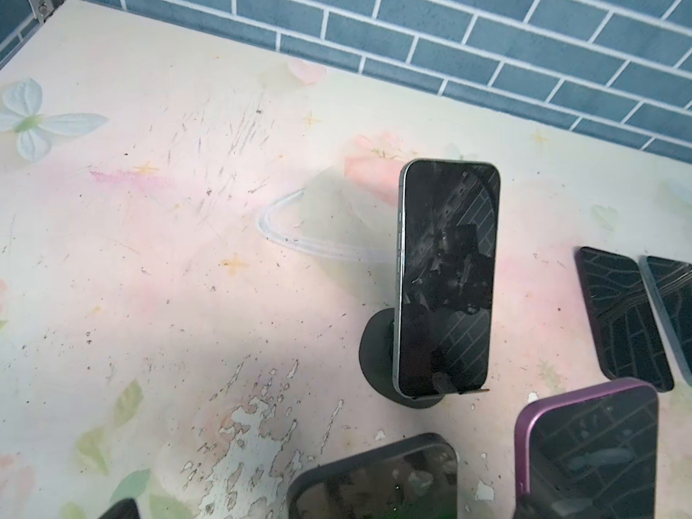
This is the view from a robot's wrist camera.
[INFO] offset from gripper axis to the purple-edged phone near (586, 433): Right by 115 mm / down by 34 mm
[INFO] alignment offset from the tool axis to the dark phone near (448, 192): Right by 84 mm / up by 34 mm
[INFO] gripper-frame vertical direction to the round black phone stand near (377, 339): Down
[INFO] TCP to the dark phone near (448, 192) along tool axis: 184 mm
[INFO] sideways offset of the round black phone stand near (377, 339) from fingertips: Right by 51 mm
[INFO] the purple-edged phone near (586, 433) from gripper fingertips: 133 mm
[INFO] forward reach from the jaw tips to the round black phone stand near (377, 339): 218 mm
